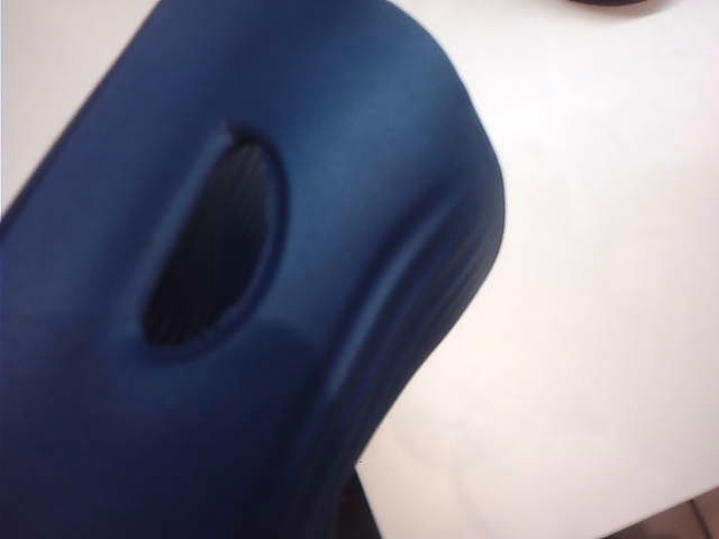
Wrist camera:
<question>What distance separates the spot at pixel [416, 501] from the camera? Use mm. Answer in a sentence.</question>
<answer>The distance from the camera to the spot at pixel [416, 501] is 245 millimetres.</answer>
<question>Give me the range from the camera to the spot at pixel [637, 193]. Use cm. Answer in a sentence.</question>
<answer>The depth of the spot at pixel [637, 193] is 29.2 centimetres.</answer>
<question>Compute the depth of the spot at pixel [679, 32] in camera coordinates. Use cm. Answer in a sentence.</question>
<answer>Measured from the camera, the spot at pixel [679, 32] is 32.4 centimetres away.</answer>
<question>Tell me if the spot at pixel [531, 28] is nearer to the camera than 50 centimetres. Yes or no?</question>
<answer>yes</answer>
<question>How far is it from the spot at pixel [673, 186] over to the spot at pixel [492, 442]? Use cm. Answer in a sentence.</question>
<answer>The spot at pixel [673, 186] and the spot at pixel [492, 442] are 18.0 centimetres apart.</answer>
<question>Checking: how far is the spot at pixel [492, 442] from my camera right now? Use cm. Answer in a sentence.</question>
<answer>Looking through the camera, the spot at pixel [492, 442] is about 25.3 centimetres away.</answer>
